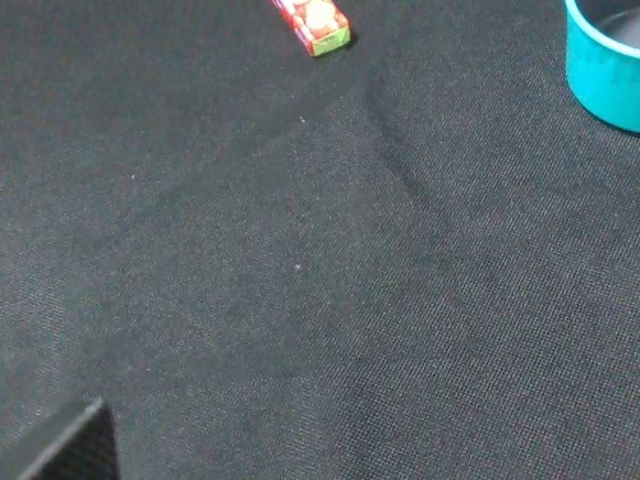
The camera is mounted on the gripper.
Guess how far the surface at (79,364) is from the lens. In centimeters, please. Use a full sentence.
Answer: The camera sees the surface at (79,364) at a depth of 40.9 centimeters.
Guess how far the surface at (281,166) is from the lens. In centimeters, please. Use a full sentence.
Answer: The camera sees the surface at (281,166) at a depth of 45.7 centimeters.
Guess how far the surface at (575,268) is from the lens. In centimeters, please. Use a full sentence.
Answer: The camera sees the surface at (575,268) at a depth of 38.6 centimeters.
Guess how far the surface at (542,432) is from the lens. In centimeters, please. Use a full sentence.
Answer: The camera sees the surface at (542,432) at a depth of 34.6 centimeters.
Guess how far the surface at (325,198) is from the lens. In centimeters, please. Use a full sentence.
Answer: The camera sees the surface at (325,198) at a depth of 43.8 centimeters.
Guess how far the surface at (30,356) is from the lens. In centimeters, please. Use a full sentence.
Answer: The camera sees the surface at (30,356) at a depth of 41.7 centimeters.
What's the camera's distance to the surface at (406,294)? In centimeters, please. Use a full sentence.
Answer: The depth of the surface at (406,294) is 39.6 centimeters.
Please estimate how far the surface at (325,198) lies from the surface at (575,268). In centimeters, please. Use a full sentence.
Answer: The surface at (575,268) lies at a distance from the surface at (325,198) of about 14.1 centimeters.
